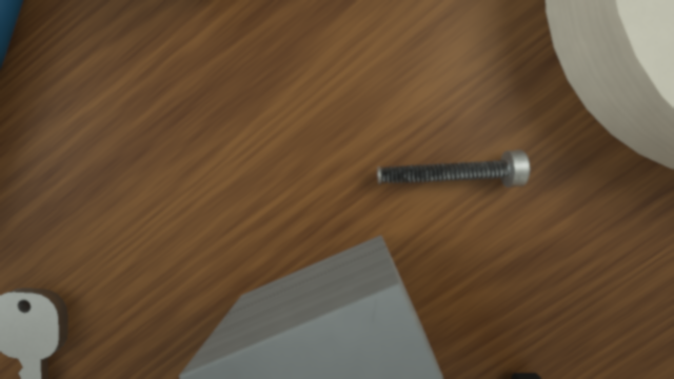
Okay, the block near (322, 325) versus the key near (33, 328): which one's closer to the camera? The block
Tell me the distance from the camera to the bolt near (504, 168). About 9.6 cm
Estimate depth: the point at (108, 322). About 11.1 cm
